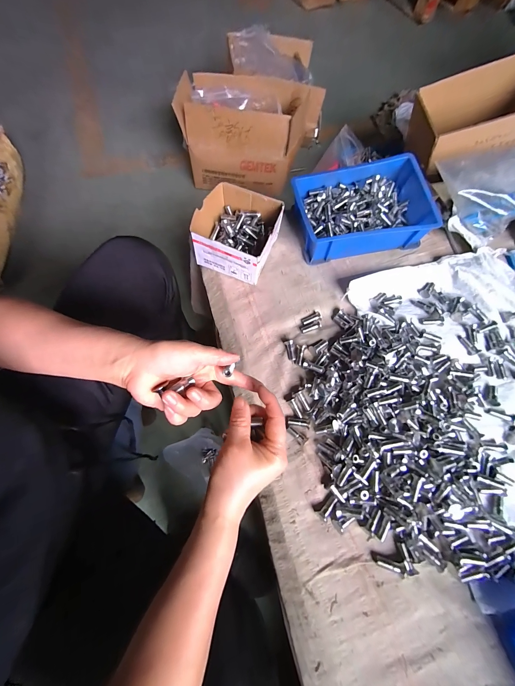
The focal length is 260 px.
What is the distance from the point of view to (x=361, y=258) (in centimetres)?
55.9

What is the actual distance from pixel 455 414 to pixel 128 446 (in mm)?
580

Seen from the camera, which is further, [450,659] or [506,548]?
[506,548]

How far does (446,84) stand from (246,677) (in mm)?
1286

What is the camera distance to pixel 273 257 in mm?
554

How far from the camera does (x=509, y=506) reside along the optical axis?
39.4 centimetres

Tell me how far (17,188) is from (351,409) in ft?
4.643

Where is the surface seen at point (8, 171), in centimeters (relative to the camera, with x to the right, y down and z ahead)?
(-98.0, -67.6, 103.3)

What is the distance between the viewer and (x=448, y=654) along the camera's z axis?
0.326m

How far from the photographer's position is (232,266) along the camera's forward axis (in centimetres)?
48.9

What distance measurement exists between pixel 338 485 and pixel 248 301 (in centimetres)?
34.1

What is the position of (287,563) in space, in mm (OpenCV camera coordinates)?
(41, 305, 361)

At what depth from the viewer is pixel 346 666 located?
0.315 meters

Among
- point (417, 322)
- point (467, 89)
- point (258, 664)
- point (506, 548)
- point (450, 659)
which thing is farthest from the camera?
point (467, 89)

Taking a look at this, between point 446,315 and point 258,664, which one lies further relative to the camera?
point 446,315

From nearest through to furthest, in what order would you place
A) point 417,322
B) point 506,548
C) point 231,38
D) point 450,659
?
point 450,659
point 506,548
point 417,322
point 231,38

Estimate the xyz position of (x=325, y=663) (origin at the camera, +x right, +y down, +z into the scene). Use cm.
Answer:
(8.3, 39.1, 31.9)

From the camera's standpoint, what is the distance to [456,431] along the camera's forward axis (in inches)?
16.51

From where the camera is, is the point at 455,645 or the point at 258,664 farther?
the point at 455,645

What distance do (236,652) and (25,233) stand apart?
1.232m

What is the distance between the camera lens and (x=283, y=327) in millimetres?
491

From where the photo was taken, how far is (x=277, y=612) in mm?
536

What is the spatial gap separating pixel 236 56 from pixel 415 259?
3.782ft
